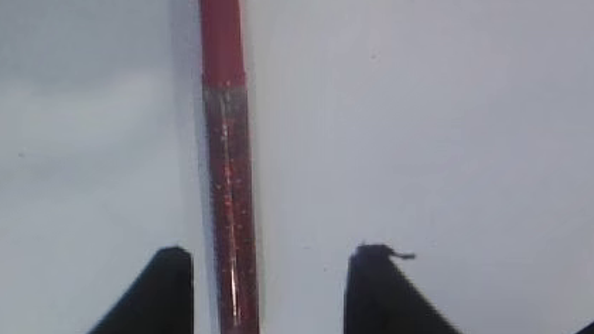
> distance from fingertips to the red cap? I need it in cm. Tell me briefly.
My estimate: 11.2 centimeters.
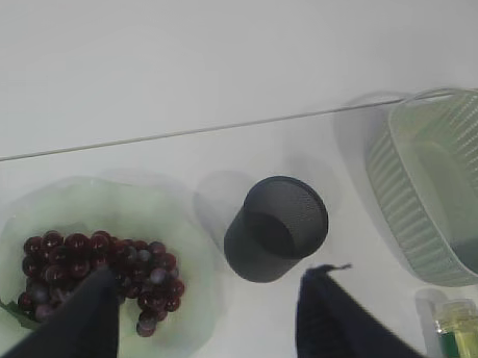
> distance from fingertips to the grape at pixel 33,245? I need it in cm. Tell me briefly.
My estimate: 38.8 centimeters.
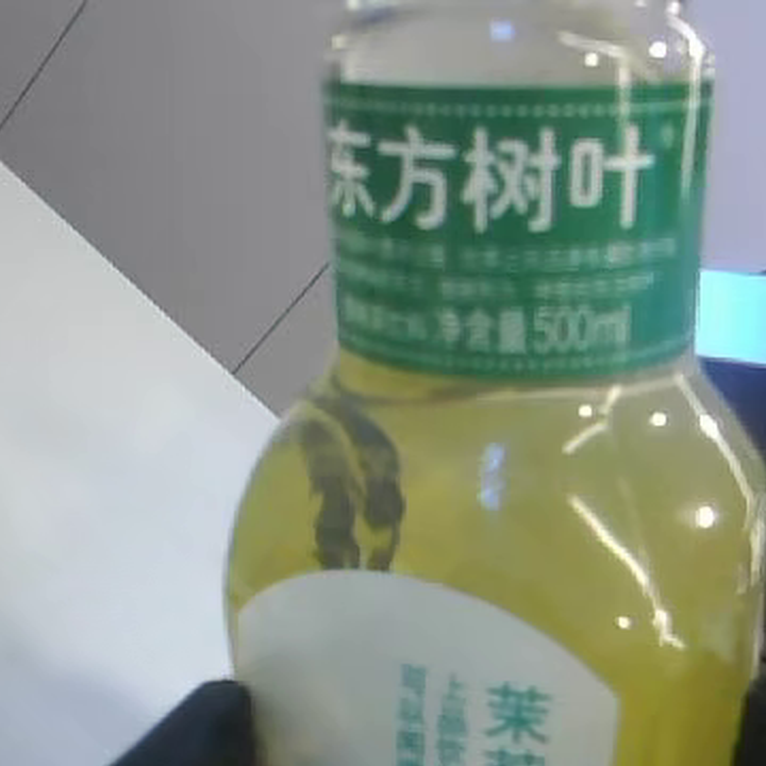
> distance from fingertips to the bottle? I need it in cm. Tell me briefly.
My estimate: 3.9 centimeters.
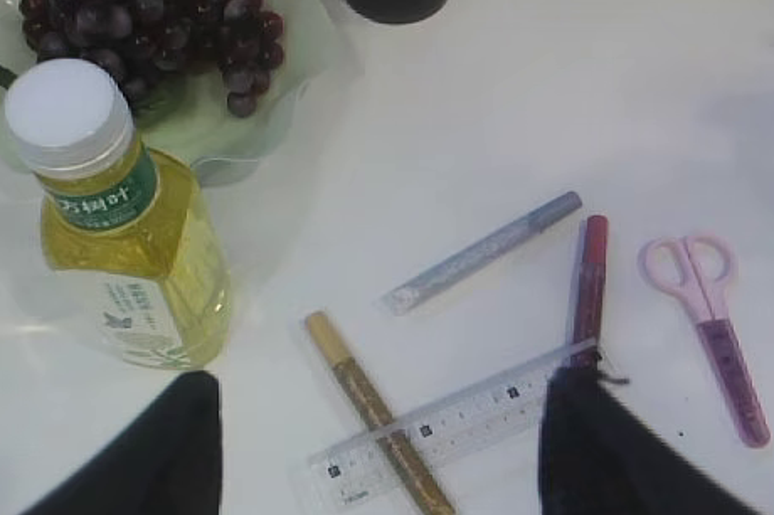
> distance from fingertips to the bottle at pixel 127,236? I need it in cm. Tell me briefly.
My estimate: 23.1 centimeters.
